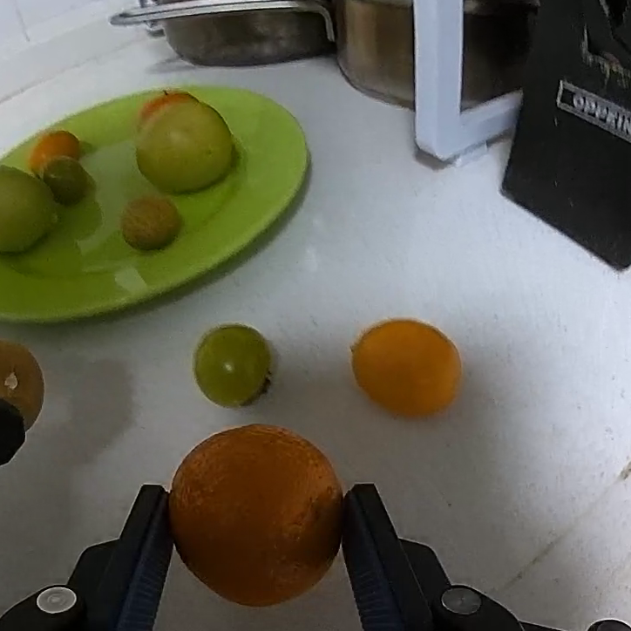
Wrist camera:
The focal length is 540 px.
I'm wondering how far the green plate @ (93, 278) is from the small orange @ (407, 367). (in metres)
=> 0.149 m
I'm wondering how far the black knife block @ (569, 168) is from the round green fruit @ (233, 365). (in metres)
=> 0.179 m
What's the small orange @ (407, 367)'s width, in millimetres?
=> 38 mm
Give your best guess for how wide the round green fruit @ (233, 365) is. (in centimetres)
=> 2.8 cm
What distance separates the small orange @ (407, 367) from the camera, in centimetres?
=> 17.0 cm
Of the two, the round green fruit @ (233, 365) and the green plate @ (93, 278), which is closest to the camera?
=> the round green fruit
